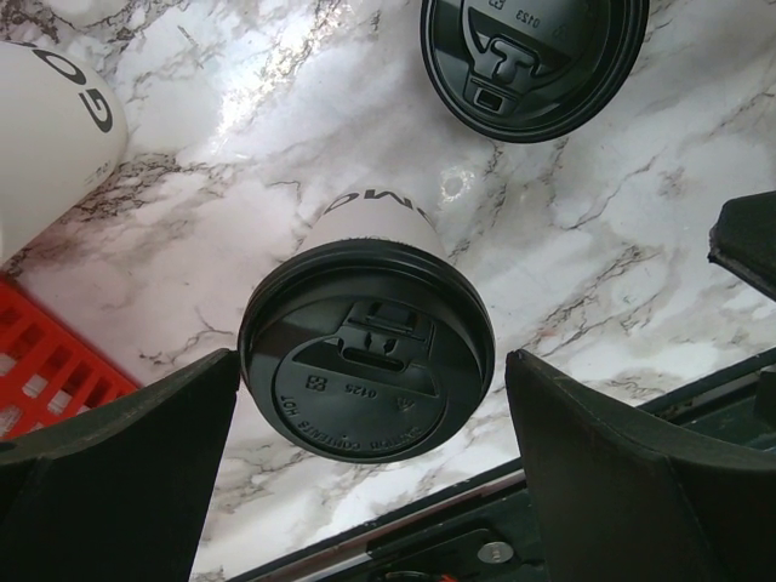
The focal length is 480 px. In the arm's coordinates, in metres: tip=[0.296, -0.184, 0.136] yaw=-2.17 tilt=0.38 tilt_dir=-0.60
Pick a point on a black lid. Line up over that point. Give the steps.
Black lid: at (367, 354)
Where the gripper would land: (371, 352)
Error right in the picture ~ -0.001 m
Error up in the picture ~ -0.001 m
Picture right, in the arm's axes = (cos(yaw), sin(yaw)) = (cos(-2.17), sin(-2.17)) = (-0.564, -0.826)
Picture up, in the arm's axes = (-sin(yaw), cos(yaw)) = (0.826, -0.564)
Move = error right * picture right + error up * picture up = -0.001 * (-0.564, -0.826) + (-0.001) * (0.826, -0.564) = (0.000, 0.001) m
Target = tip + move = (0.296, -0.184) + (0.000, 0.001) = (0.296, -0.183) m
Length of the move = sqrt(0.000**2 + 0.001**2) = 0.001 m
Lined up before moving (within 0.02 m)? 0.001 < 0.02, so yes
